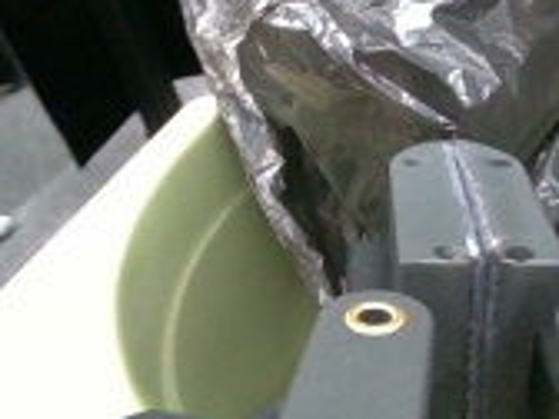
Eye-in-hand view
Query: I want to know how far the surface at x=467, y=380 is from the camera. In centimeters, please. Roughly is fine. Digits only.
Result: 8
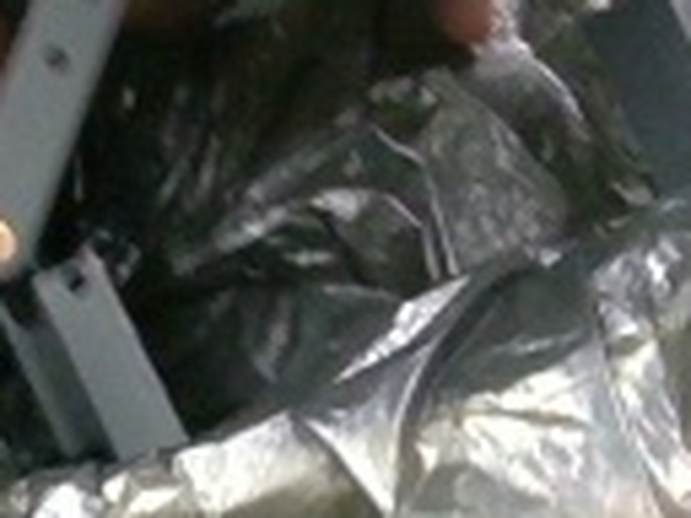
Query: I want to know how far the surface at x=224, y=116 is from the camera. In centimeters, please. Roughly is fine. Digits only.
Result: 19
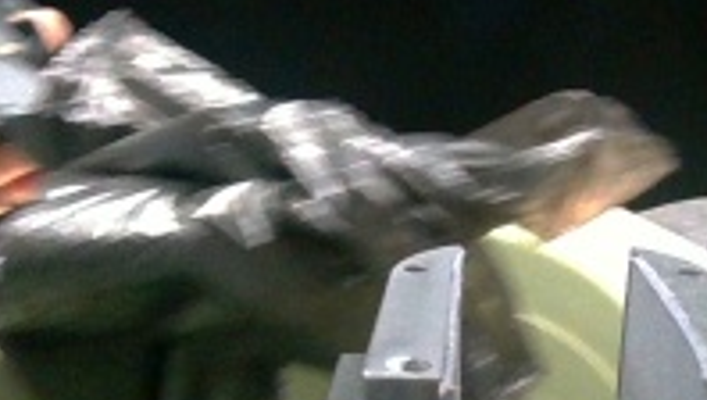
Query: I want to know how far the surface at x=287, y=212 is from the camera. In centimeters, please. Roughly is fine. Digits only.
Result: 18
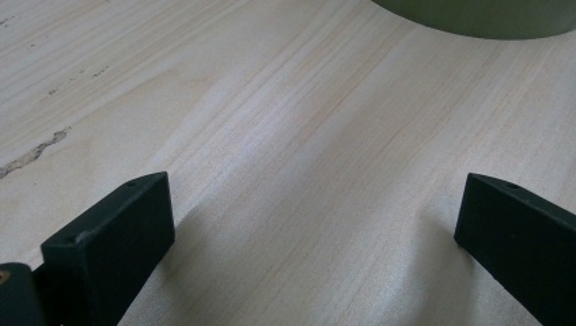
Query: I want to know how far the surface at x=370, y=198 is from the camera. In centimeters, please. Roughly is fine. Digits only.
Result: 10
